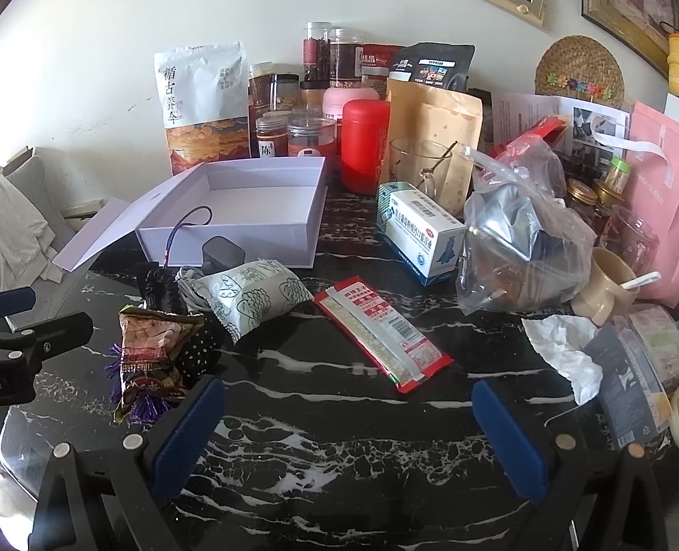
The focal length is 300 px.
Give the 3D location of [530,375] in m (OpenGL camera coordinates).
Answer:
(0.182, -0.094, -0.230)

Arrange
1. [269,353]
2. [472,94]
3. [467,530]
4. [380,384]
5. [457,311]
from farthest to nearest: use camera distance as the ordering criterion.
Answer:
[472,94], [457,311], [269,353], [380,384], [467,530]

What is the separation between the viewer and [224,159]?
1.584 ft

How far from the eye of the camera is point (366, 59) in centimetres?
50.2

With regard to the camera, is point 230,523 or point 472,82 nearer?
point 230,523

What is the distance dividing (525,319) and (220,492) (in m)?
0.338

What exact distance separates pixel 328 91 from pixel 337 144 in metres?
0.109

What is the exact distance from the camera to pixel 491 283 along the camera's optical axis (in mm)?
266

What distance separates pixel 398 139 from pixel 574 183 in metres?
0.295

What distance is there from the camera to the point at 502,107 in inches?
16.07

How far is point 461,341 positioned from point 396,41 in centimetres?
60.9

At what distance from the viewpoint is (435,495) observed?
0.159 meters

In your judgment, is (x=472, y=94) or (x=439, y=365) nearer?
(x=439, y=365)

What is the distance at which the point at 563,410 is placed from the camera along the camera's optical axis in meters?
0.196

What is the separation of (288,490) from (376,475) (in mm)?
64

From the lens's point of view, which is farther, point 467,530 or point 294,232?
point 294,232

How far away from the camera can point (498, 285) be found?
0.262 meters

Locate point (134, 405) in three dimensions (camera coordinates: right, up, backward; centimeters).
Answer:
(-18.1, -11.0, -19.5)

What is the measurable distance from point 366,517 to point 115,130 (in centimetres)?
101.7

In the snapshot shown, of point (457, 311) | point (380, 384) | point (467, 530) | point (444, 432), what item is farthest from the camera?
point (457, 311)

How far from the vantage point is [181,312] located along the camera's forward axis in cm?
24.7

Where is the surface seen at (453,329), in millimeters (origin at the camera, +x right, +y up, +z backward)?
(113, -53, -277)

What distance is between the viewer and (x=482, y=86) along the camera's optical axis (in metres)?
0.509
